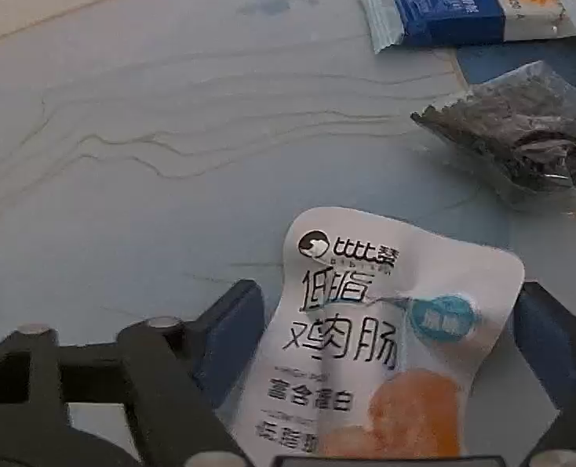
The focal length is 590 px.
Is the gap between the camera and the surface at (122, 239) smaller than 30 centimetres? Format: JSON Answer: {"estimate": true}
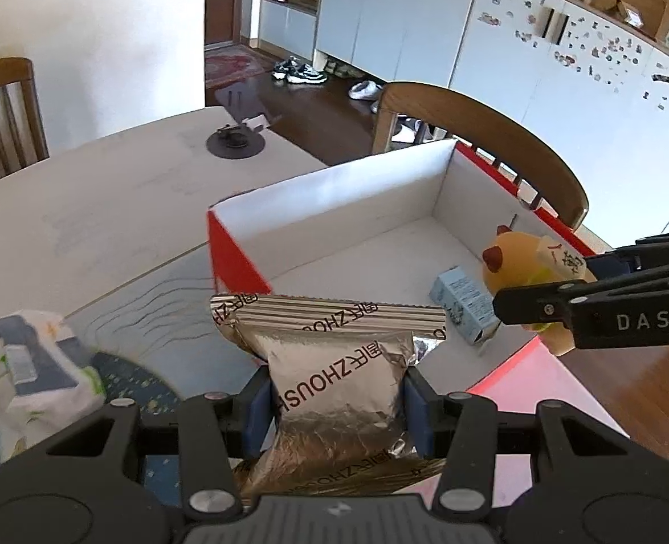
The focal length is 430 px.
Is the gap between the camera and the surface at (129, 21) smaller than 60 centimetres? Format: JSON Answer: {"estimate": false}
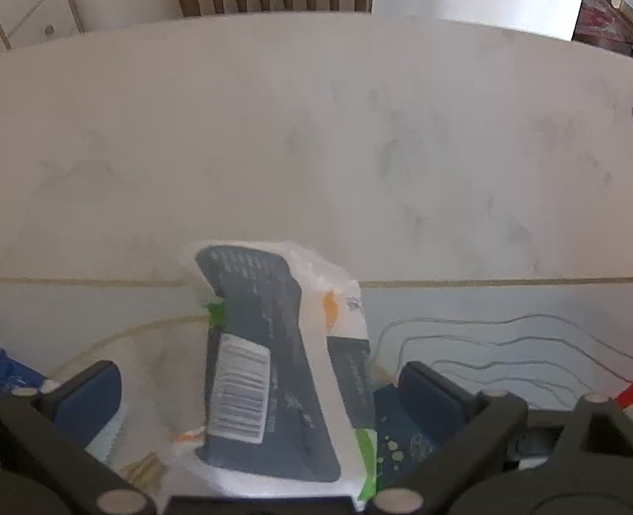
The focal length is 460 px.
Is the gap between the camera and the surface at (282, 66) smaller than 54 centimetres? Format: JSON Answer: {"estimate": true}
